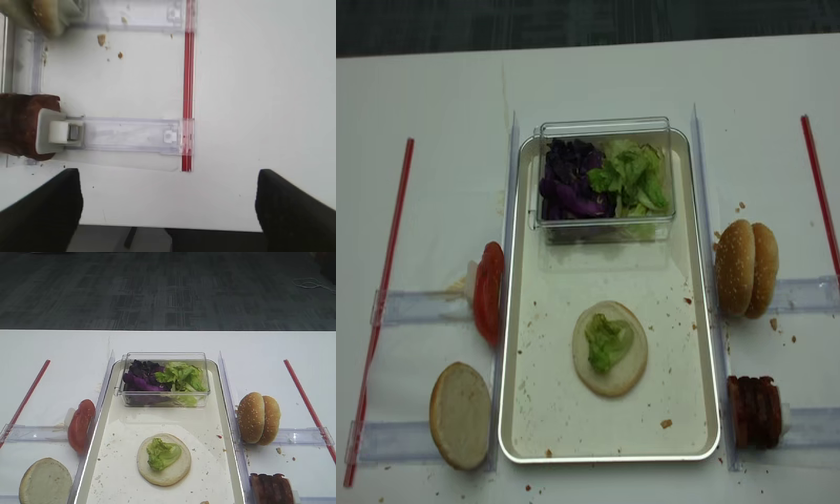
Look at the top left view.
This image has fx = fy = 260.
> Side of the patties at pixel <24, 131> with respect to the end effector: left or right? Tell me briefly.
For the patties at pixel <24, 131>, it's left.
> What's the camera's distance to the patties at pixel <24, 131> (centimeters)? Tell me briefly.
21.2 cm from the camera.
